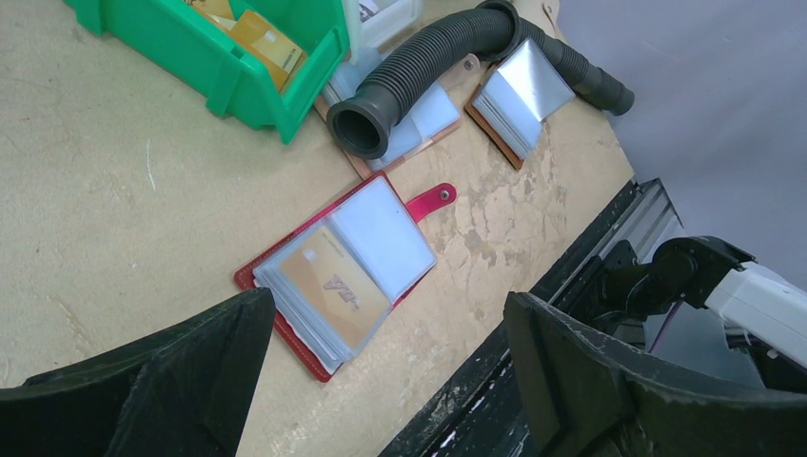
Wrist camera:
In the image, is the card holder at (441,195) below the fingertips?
no

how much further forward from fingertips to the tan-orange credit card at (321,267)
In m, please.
0.108

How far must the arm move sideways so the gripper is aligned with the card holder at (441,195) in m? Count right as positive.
+0.037

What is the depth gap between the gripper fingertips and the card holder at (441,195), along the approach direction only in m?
0.203

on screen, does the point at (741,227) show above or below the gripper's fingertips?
above

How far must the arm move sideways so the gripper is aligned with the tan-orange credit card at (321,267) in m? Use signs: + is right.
-0.060

